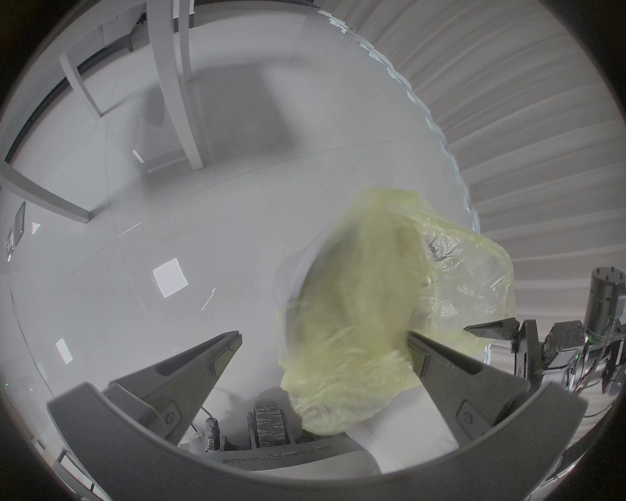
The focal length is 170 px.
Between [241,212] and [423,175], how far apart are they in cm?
73.8

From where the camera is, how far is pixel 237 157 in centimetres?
35.5

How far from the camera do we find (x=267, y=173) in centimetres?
37.9

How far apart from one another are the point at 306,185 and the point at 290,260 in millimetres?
194

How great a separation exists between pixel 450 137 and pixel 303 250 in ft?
3.800

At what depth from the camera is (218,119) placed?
341 mm

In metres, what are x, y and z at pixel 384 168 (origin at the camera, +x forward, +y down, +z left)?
(0.528, -0.289, -0.251)

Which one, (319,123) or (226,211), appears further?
(319,123)

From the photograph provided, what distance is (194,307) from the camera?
0.976 ft

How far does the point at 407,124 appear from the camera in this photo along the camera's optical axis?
641 mm

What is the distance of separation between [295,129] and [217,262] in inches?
16.25

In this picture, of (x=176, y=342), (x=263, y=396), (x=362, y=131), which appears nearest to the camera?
(x=176, y=342)

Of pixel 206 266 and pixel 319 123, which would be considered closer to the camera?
pixel 206 266

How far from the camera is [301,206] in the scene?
0.404 meters

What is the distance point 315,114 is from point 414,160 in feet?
1.532

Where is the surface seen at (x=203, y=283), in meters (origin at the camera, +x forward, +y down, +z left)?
(0.310, 0.067, 0.225)

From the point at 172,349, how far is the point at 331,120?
766mm

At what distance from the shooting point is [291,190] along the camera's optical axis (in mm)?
398

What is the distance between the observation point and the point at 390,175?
53.5 centimetres

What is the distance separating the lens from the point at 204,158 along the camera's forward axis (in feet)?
1.068

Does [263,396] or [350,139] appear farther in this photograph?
[350,139]

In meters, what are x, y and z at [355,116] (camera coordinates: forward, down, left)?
(0.513, -0.497, -0.161)

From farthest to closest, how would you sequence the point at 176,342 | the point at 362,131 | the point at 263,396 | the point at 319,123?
the point at 362,131
the point at 319,123
the point at 263,396
the point at 176,342
